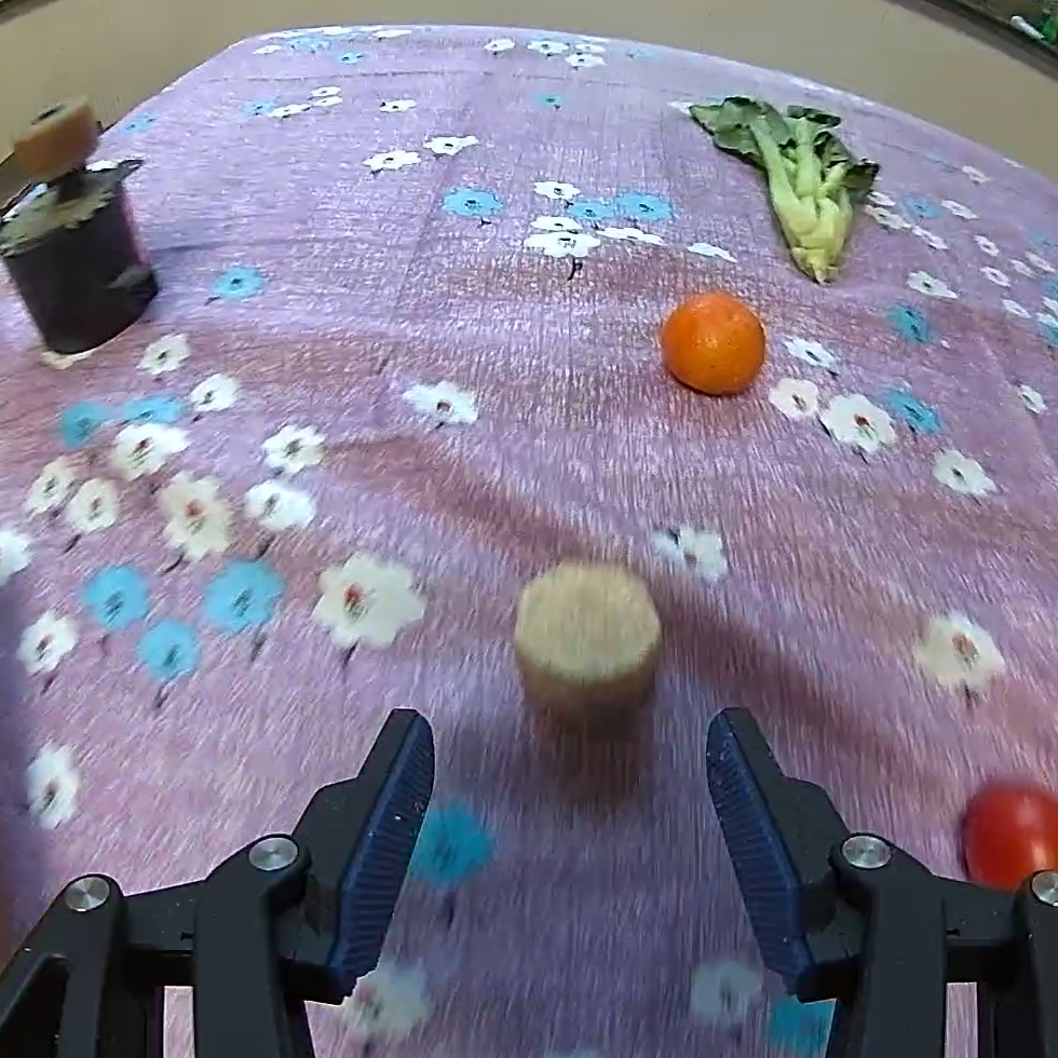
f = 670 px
is the orange fruit at (711, 339) over 8 centimetres wide
a. Yes b. No
Answer: b
is the cork stopper at (586, 641) over 1 centimetre wide
a. No b. Yes
Answer: b
The green leafy vegetable at (814, 178) is how far from the camera?
a. 26.3 centimetres b. 43.9 centimetres
Answer: a
From where this photo was taken, how far away is the orange fruit at (711, 339)?
a. 9.3 centimetres b. 2.2 centimetres c. 19.2 centimetres d. 4.5 centimetres
Answer: c
camera to the cork stopper at (586, 641) distance pls
a. 7.7 centimetres b. 13.5 centimetres
Answer: b
